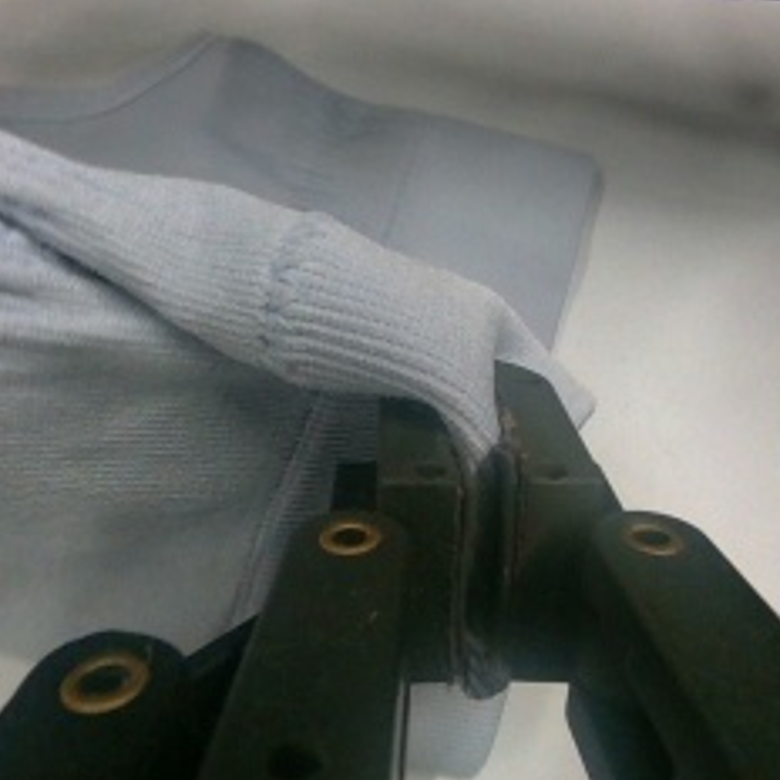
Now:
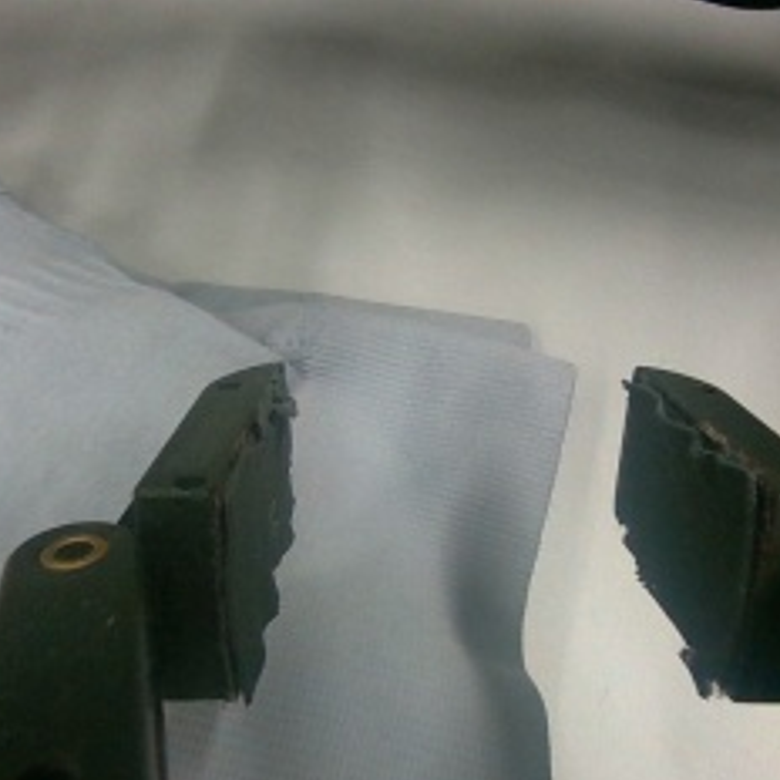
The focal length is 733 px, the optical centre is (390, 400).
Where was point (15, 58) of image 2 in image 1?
out of view
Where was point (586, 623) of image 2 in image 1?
[614, 355]
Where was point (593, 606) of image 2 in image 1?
[620, 345]
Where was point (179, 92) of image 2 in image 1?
out of view
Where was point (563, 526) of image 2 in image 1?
[604, 291]
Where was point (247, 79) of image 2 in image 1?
out of view
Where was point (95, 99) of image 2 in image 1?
out of view
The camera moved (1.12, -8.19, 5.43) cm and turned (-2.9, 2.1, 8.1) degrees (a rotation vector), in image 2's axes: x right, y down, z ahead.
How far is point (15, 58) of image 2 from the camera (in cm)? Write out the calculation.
Same point in image 1: out of view, so can't triangulate
Depth: about 21.9 cm
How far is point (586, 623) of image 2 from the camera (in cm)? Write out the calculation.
Same point in image 1: (614, 355)
Lens distortion: small
With the camera's turn undone = (614, 355) rotated by (2.9, -2.1, -8.1) degrees = (575, 289)
Shift in y = 289 - 623 = -334 px
Pixels from centre = 289 - 400 = -111 px
Depth = (focal length * move down - pixels from centre * move ahead) / shift = (733 * (-8.19) - (-111) * 5.43) / (-334) = (-6003.27 - (-602.73)) / (-334) = -5400.54 / (-334) = 16.2 cm
